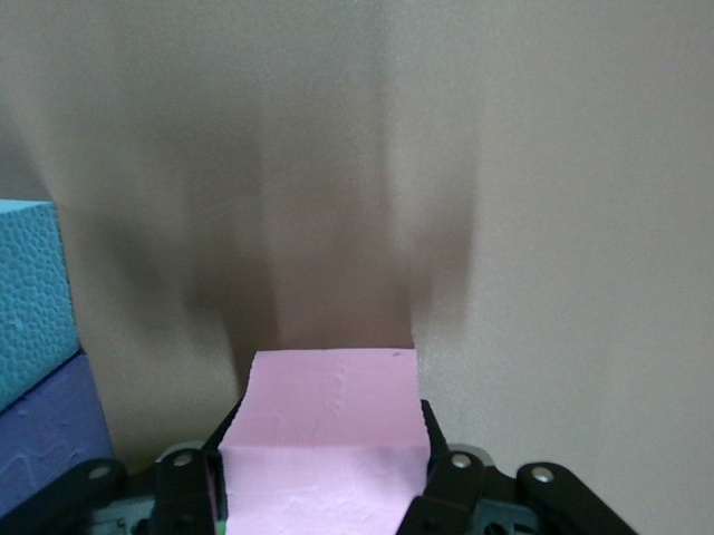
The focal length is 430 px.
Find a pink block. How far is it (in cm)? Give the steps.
Location: (324, 448)
Edge pixels: (222, 441), (427, 441)
Apparent span = 427 − 222 = 205 px
Actual span ≈ 5.9 cm
Distance = focal length × actual span ÷ apparent span = 430 × 5.9 ÷ 205 = 12.4 cm
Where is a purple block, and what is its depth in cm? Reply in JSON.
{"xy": [52, 429], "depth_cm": 15.0}
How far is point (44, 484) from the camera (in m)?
0.15
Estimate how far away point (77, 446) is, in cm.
16.1
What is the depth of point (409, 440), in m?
0.12
